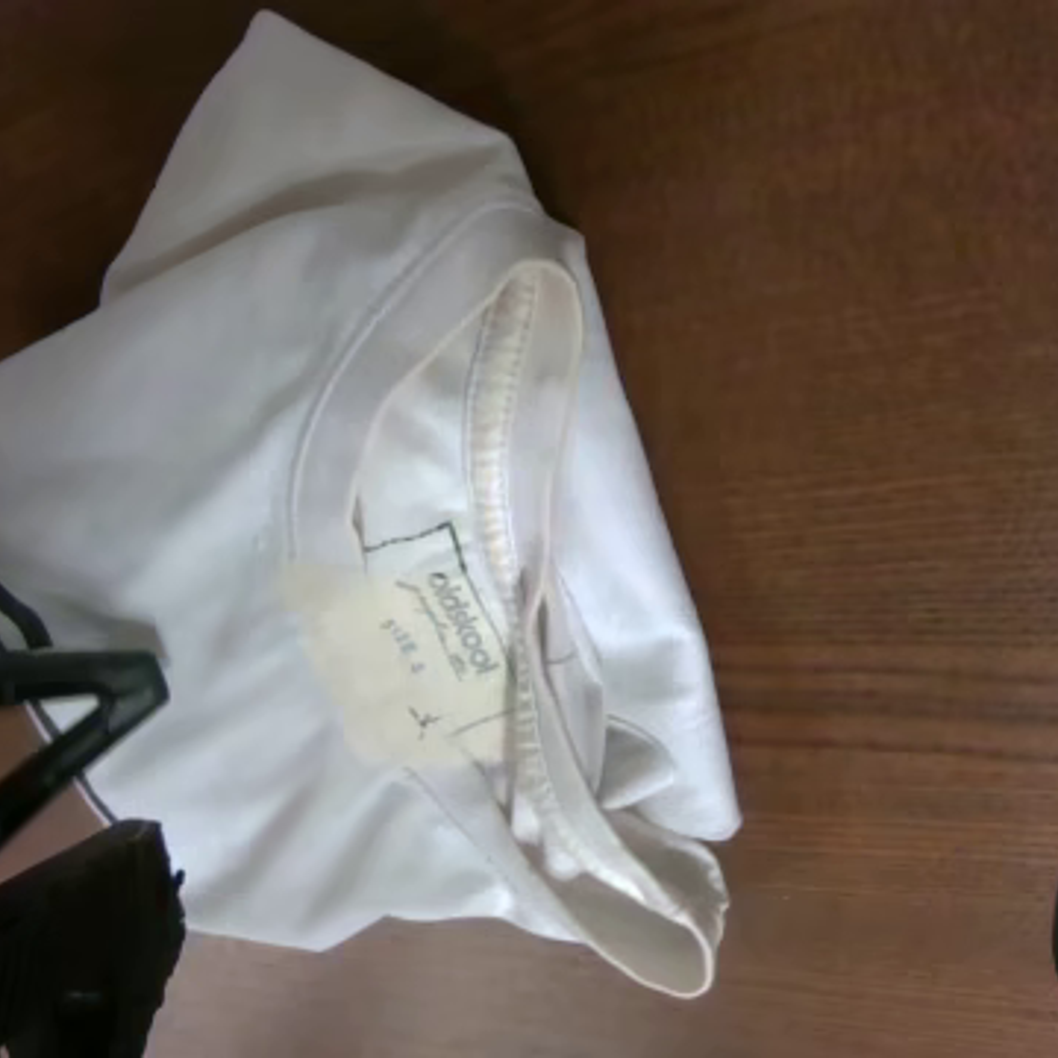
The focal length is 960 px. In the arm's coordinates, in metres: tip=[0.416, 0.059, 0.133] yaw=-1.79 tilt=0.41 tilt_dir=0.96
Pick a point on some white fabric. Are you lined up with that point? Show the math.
White fabric: at (315, 439)
Where the gripper would land: (848, 520)
Gap right in the image ≈ -0.113 m
Gap up in the image ≈ 0.019 m
Image right, in the arm's axes = (cos(yaw), sin(yaw)) = (cos(-1.79), sin(-1.79)) = (-0.217, -0.976)
Image up, in the arm's axes = (-sin(yaw), cos(yaw)) = (0.976, -0.217)
Move = gap right × image right + gap up × image up = -0.113 × (-0.217, -0.976) + 0.019 × (0.976, -0.217) = (0.043, 0.106) m
Goal = tip + move = (0.416, 0.059) + (0.043, 0.106) = (0.459, 0.165) m
Length of the move = √(0.043² + 0.106²) = 0.114 m
Lined up (within 0.02 m)? 0.114 ≥ 0.02, so no
